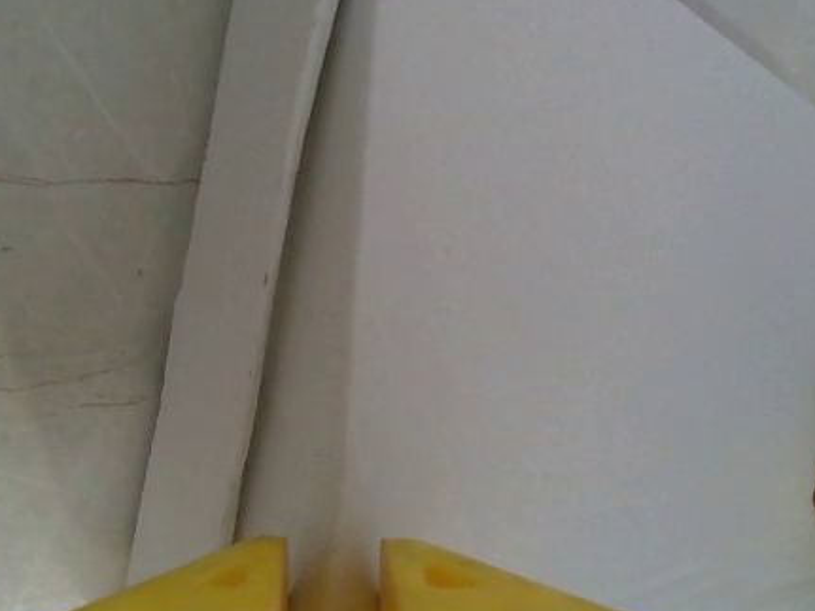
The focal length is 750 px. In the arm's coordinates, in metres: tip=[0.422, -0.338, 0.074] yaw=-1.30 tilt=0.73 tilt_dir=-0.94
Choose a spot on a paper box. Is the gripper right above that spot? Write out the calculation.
Paper box: at (568, 314)
Where the gripper would land: (335, 578)
Offset right in the picture ≈ 0.054 m
Offset up in the picture ≈ 0.024 m
Picture right, in the arm's axes = (cos(yaw), sin(yaw)) = (cos(-1.30), sin(-1.30)) = (0.267, -0.964)
Picture up, in the arm's axes = (-sin(yaw), cos(yaw)) = (0.964, 0.267)
Move = offset right × picture right + offset up × picture up = 0.054 × (0.267, -0.964) + 0.024 × (0.964, 0.267) = (0.038, -0.046) m
New position = tip + move = (0.422, -0.338) + (0.038, -0.046) = (0.460, -0.384) m
Length of the move = √(0.038² + (-0.046)²) = 0.060 m
Lined up (within 0.02 m)? 0.060 ≥ 0.02, so no
